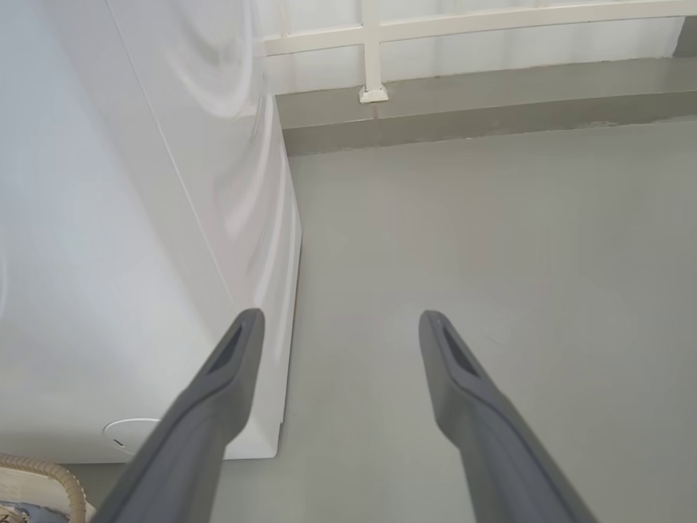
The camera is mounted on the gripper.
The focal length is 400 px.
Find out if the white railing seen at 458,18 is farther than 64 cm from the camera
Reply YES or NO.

YES.

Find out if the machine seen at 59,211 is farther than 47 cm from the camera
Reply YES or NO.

NO.

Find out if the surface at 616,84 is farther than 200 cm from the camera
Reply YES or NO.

NO.

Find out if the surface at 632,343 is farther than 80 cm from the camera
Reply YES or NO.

NO.

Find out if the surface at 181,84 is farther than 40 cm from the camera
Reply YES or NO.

NO.

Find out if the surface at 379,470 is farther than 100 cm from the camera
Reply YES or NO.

NO.

